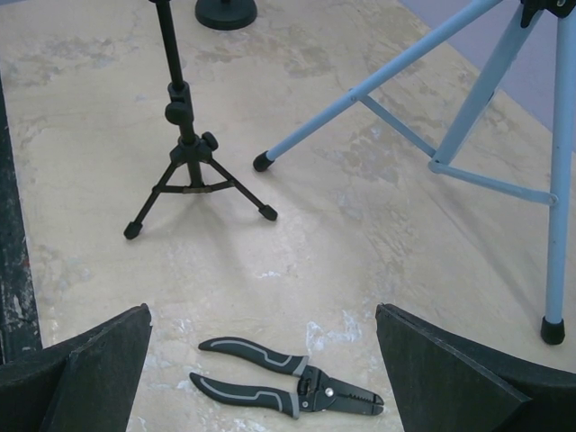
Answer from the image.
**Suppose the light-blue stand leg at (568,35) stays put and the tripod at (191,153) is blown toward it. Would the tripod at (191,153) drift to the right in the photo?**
Yes.

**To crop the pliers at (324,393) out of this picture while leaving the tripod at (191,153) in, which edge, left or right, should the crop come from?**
Right.

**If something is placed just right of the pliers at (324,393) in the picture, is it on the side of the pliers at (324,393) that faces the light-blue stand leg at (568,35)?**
Yes.

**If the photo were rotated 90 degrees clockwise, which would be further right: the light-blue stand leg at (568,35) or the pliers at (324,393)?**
The light-blue stand leg.

